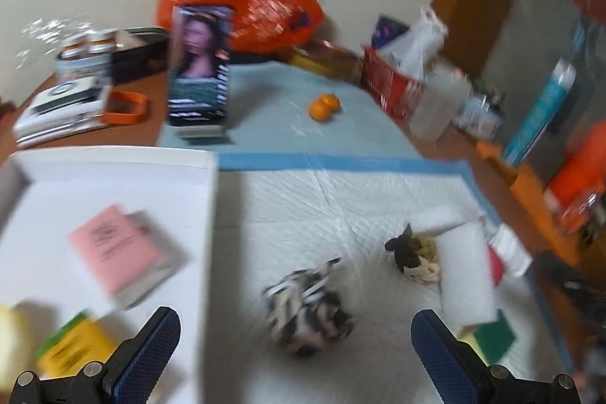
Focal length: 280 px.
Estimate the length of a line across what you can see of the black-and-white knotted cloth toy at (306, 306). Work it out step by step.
Actual span: about 5.6 cm
Edges: (299, 269), (316, 352)
Span in the image = sqrt((316 - 299)^2 + (352 - 269)^2) = 85 px
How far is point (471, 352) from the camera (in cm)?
7.1
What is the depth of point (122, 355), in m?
0.069
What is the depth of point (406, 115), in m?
0.486
